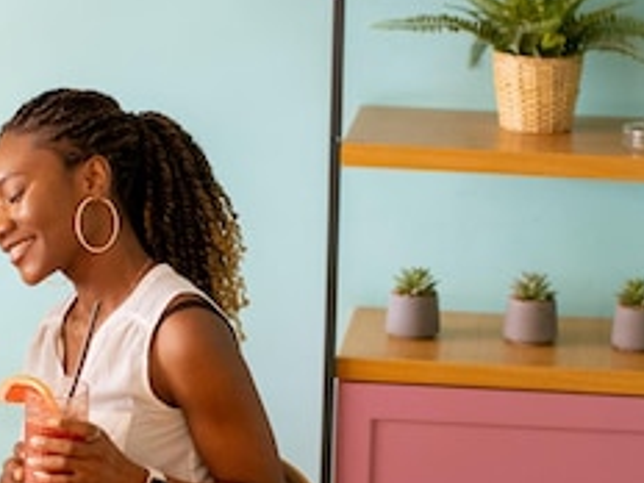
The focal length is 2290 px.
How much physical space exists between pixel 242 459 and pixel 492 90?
1160mm

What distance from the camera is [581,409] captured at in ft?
11.5

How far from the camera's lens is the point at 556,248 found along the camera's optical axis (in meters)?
3.79

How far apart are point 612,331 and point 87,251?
3.67ft

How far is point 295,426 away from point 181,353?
3.91ft

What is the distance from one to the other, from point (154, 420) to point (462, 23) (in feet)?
3.37

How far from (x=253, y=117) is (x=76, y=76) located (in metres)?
0.31

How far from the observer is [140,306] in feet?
9.22

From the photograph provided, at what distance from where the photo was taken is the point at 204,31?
3.77m

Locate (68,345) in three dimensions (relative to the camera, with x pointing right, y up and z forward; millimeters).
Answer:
(-321, -132, 2890)

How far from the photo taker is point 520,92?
11.5 feet

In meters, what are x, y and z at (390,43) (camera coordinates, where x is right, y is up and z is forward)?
(0.11, 0.32, 3.74)

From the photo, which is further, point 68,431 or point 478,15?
point 478,15

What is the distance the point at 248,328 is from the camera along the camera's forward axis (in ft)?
12.8

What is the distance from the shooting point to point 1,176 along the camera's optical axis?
2808mm

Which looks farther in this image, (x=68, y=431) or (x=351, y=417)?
(x=351, y=417)

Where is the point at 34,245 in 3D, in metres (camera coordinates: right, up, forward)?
(-0.35, -0.01, 2.80)

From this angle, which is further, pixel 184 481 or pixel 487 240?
pixel 487 240

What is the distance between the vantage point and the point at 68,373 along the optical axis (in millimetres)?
2870

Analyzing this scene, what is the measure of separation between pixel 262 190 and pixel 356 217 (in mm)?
163

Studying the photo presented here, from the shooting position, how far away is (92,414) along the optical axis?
2816mm
